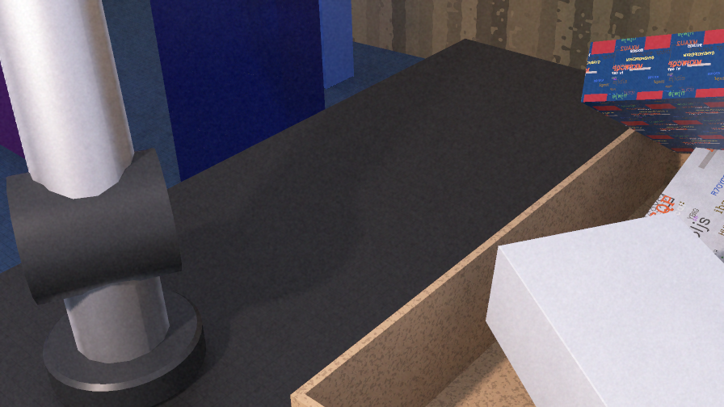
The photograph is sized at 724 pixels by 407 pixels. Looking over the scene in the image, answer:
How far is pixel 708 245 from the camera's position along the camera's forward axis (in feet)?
2.496

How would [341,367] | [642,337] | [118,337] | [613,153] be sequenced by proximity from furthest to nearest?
[613,153]
[118,337]
[341,367]
[642,337]

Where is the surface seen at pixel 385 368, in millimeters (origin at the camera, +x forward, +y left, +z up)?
(612, -18, -123)

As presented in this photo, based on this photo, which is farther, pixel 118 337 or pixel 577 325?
pixel 118 337

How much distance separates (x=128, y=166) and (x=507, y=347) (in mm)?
321

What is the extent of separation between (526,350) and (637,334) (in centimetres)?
8.1

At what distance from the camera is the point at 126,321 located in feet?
2.220

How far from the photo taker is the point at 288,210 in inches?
37.49

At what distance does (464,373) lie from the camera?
2.351ft

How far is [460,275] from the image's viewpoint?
653mm

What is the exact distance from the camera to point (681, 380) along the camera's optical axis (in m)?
0.499

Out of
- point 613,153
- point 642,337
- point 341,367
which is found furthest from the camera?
point 613,153

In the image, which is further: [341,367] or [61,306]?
[61,306]

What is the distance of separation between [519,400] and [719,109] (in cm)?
29.4

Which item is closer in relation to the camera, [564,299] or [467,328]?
[564,299]

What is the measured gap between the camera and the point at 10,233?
2.527m

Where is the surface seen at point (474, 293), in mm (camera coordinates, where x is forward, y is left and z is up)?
(683, -93, -75)

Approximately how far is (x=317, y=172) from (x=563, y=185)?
36.3cm

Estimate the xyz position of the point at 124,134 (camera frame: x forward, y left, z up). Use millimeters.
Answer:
(639, 184, 53)

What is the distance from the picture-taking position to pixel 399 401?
25.46 inches

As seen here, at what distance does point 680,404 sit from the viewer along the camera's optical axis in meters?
0.485

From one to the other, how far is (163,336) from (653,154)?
0.553 metres

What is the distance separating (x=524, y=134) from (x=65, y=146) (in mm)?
653
